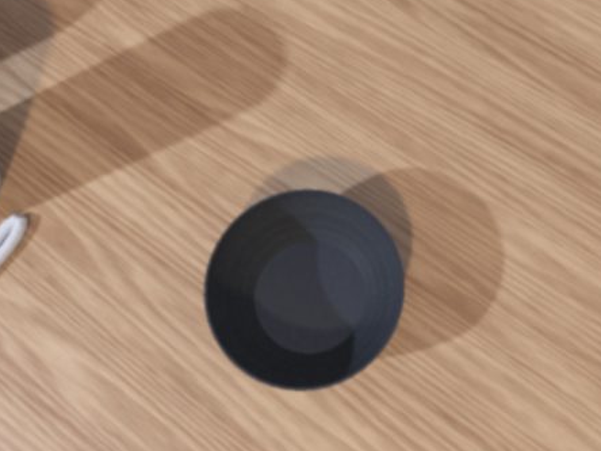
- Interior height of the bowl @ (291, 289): 3.7 cm
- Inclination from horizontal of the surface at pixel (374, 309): 51°
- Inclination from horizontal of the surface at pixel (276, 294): 0°
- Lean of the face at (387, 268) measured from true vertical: 25°
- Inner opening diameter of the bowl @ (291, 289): 9.8 cm
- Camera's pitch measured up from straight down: 16°
